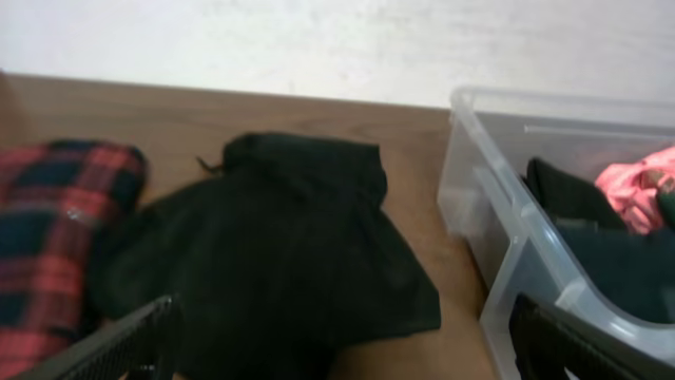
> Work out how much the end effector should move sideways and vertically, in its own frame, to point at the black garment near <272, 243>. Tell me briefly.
Go 61 mm to the left and 103 mm down.
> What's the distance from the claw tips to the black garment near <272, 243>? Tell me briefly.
Looks like 217 mm.
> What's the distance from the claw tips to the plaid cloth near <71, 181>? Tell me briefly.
Looks like 359 mm.
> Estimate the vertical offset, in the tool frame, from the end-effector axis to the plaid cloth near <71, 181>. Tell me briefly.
You'd move 65 mm down.
